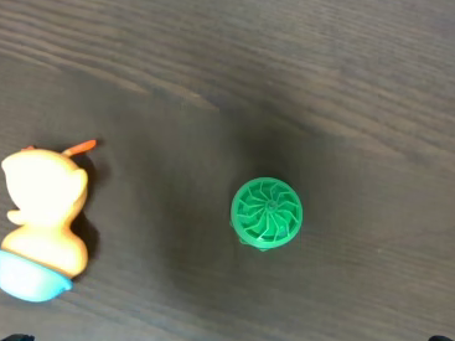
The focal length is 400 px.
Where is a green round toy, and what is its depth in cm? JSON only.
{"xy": [267, 206], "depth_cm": 28.6}
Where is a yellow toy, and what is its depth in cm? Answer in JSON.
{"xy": [39, 259], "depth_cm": 25.1}
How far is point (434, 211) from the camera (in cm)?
32.7
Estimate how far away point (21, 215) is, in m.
0.271
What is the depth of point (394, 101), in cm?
35.0
